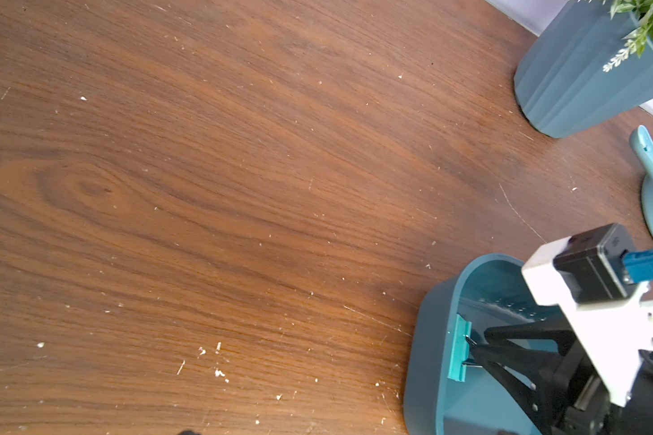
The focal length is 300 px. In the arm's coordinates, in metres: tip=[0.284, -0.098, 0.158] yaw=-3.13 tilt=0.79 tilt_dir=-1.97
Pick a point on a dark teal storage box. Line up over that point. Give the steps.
Dark teal storage box: at (456, 414)
Going straight down, the gripper lands at: (272, 380)
Error right in the image: about 0.160 m
Error up in the image: about -0.032 m
Image right, in the arm's axes = (cos(yaw), sin(yaw)) = (cos(-3.13), sin(-3.13)) = (-1.000, -0.012)
Image up, in the arm's axes = (-sin(yaw), cos(yaw)) = (0.012, -1.000)
Move = error right * image right + error up * image up = 0.160 * (-1.000, -0.012) + (-0.032) * (0.012, -1.000) = (-0.160, 0.030) m
Target = tip + move = (0.284, -0.098) + (-0.160, 0.030) = (0.124, -0.068) m
Length of the move = sqrt((-0.160)^2 + 0.030^2) = 0.163 m
Lined up to begin with (within 0.02 m)? 0.163 >= 0.02, so no
